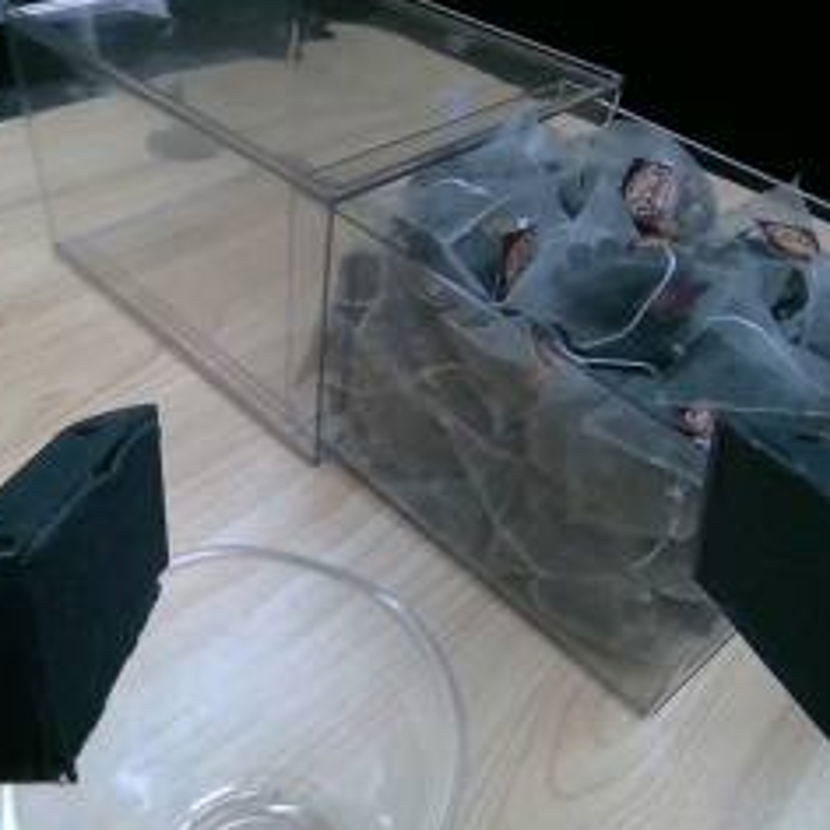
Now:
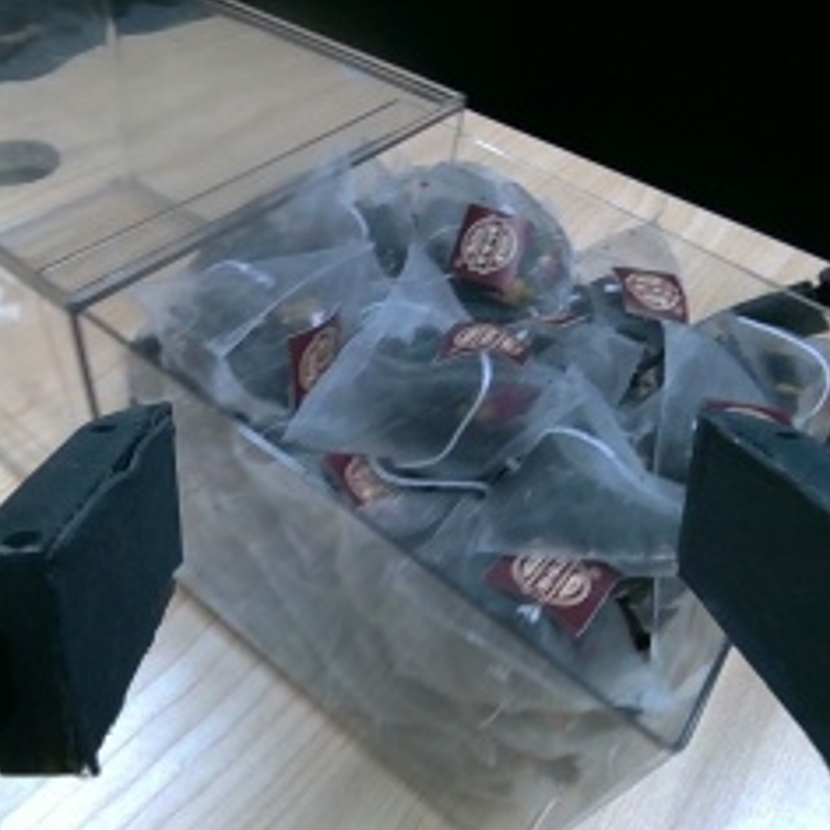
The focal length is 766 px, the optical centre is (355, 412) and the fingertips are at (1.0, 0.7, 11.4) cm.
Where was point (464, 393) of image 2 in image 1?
[649, 280]
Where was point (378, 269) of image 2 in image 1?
[558, 205]
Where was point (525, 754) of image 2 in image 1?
[673, 600]
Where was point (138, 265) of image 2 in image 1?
[377, 177]
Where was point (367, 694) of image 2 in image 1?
[532, 552]
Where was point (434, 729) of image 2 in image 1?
[593, 580]
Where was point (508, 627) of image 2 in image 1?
[692, 445]
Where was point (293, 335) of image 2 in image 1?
[505, 233]
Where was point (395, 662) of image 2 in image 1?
[568, 510]
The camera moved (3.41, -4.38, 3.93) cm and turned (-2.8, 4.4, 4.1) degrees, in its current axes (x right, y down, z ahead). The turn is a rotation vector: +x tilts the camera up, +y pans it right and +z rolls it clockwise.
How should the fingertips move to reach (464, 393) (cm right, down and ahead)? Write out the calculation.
In image 1: (649, 280)
Lens distortion: small
With the camera's turn undone = (649, 280) rotated by (2.8, -4.4, -4.1) degrees = (575, 227)
Disparity in y = 227 − 393 = -166 px
Pixels from centre = 227 − 412 = -185 px
Depth = (focal length × move down − pixels from centre × move ahead) ÷ disparity = (766 × (-4.38) − (-185) × 3.93) ÷ (-166) = (-3355.08 − (-727.05)) ÷ (-166) = -2628.03 ÷ (-166) = 15.8 cm
Right of the camera = (x − centre x) × depth ÷ focal length = (464 − 355) × 15.8 ÷ 766 = 2.2 cm
Down from the camera = (y − centre y) × depth ÷ focal length = (393 − 412) × 15.8 ÷ 766 = -0.4 cm
Offset = (right, down, depth) − fingertips = (2.2, -0.4, 15.8) − (1.0, 0.7, 11.4) = (1.2, -1.1, 4.4) cm
Is that point where the fingertips would close? no
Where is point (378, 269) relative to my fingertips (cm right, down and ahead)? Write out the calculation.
In image 1: (558, 205)
Lens distortion: small
With the camera's turn undone = (558, 205) rotated by (2.8, -4.4, -4.1) degrees = (482, 156)
Disparity in y = 156 − 269 = -113 px
Pixels from centre = 156 − 412 = -256 px
Depth = (focal length × move down − pixels from centre × move ahead) ÷ disparity = (766 × (-4.38) − (-256) × 3.93) ÷ (-113) = (-3355.08 − (-1006.08)) ÷ (-113) = -2349 ÷ (-113) = 20.8 cm
Right of the camera = (x − centre x) × depth ÷ focal length = (378 − 355) × 20.8 ÷ 766 = 0.6 cm
Down from the camera = (y − centre y) × depth ÷ focal length = (269 − 412) × 20.8 ÷ 766 = -3.9 cm
Offset = (right, down, depth) − fingertips = (0.6, -3.9, 20.8) − (1.0, 0.7, 11.4) = (-0.4, -4.6, 9.4) cm
Is that point where the fingertips would close? no
